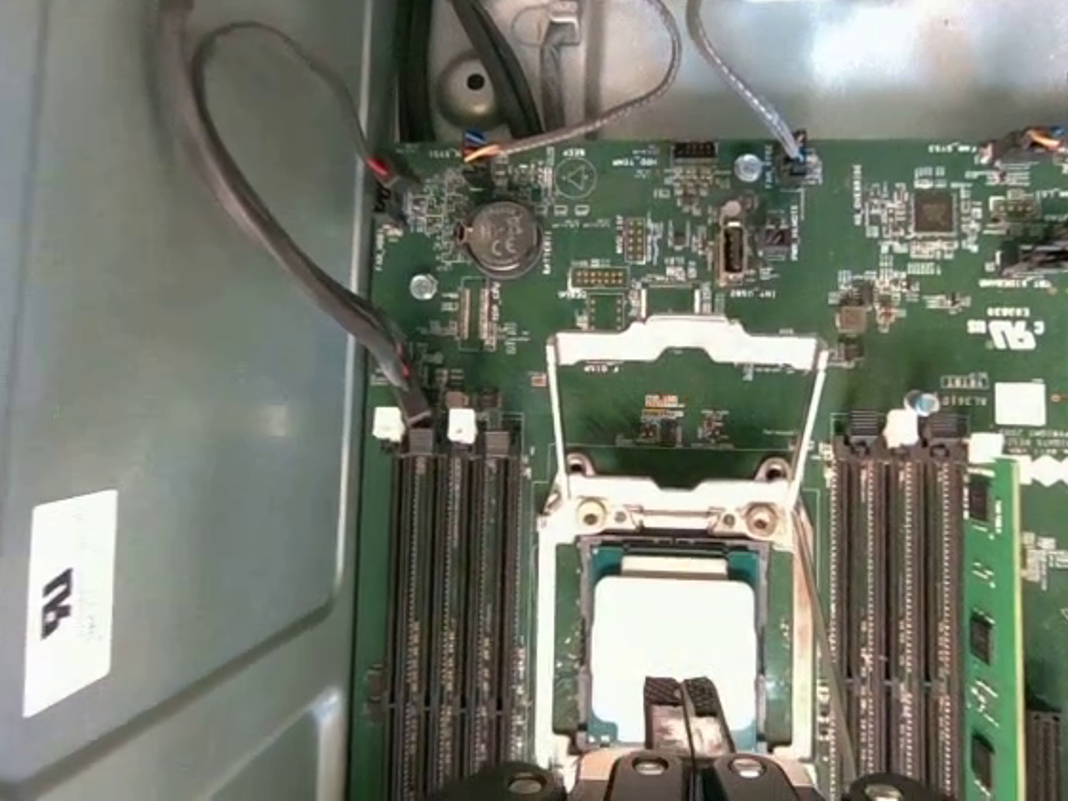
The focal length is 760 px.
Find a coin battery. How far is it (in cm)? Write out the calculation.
Pixel: (499, 231)
Edge pixels: (474, 206), (533, 266)
Apparent size = √((533 − 474)² + (266 − 206)²) = 84 px
Real size ≈ 2.4 cm
Depth = focal length × real size ÷ apparent size = 760 × 2.4 ÷ 84 = 21.7 cm
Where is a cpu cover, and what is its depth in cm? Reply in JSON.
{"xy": [680, 341], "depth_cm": 16.4}
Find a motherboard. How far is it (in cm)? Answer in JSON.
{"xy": [888, 269], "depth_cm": 21.3}
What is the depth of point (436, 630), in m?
0.210
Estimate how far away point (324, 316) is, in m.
0.201
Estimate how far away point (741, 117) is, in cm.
23.5
